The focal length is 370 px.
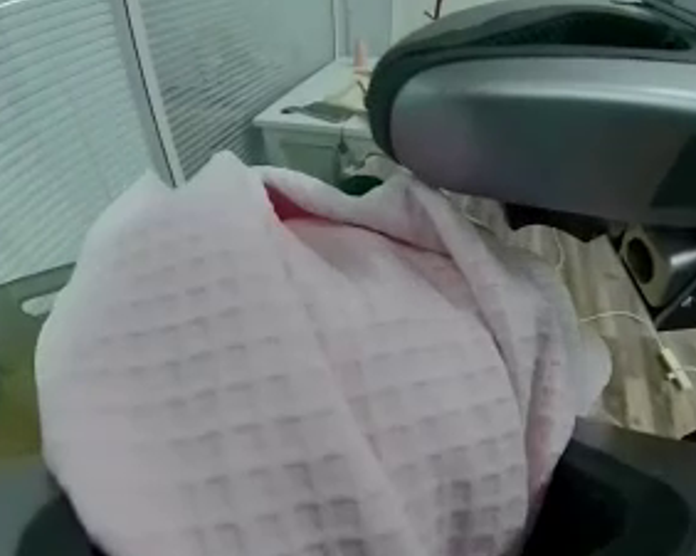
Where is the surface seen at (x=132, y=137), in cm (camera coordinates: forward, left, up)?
(72.3, 48.2, 30.0)

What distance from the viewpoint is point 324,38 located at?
141.4 centimetres

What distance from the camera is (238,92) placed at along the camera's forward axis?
1004mm

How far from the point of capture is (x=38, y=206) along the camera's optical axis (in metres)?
0.560

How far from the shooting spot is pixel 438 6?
2.039 m

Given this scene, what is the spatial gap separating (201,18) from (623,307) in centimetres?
188.0

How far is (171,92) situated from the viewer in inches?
30.13

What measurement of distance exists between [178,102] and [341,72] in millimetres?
781

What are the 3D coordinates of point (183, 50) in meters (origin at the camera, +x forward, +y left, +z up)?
(0.753, 0.401, 0.534)

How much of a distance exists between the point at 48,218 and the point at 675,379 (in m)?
1.968

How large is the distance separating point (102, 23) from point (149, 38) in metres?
0.117

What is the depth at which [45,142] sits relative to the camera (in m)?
0.535

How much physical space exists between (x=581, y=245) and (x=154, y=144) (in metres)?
1.864

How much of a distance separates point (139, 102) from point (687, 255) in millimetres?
913

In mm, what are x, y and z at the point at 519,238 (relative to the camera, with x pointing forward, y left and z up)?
(1740, -853, 184)

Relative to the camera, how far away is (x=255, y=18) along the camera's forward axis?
95.5 centimetres

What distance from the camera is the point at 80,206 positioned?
65.0cm

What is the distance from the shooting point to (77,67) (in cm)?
54.1
